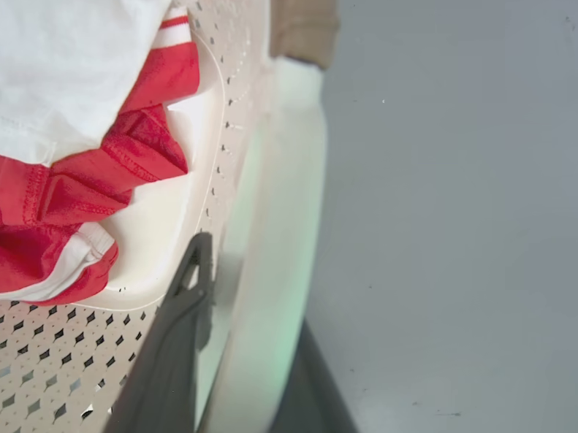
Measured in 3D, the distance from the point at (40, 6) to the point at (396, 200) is 16 inches.
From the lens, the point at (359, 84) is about 17 inches away.
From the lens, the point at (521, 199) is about 19 inches away.
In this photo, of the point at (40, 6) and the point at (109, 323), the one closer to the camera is the point at (40, 6).
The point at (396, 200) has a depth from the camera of 19 inches.
